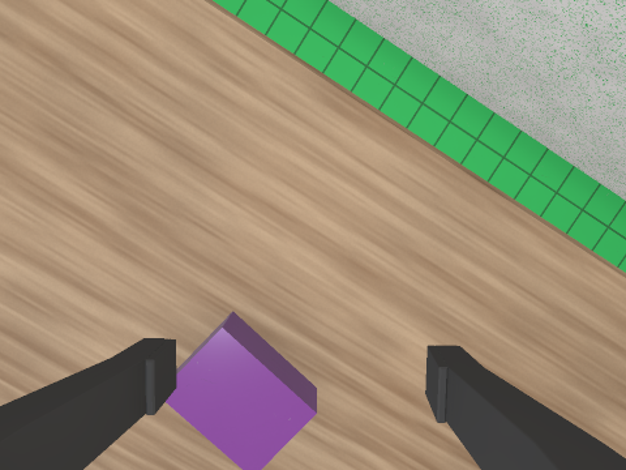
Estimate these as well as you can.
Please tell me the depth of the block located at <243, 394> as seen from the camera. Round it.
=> roughly 7 inches
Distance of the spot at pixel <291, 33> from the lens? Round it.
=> roughly 30 inches
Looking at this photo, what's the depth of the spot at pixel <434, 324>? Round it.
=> roughly 7 inches
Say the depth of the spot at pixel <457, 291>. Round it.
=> roughly 7 inches
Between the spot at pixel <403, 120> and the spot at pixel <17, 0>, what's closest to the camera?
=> the spot at pixel <17, 0>
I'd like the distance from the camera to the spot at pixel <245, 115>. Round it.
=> roughly 7 inches
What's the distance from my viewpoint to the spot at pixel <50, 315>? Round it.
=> roughly 7 inches
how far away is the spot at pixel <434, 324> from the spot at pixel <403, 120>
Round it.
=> roughly 25 inches
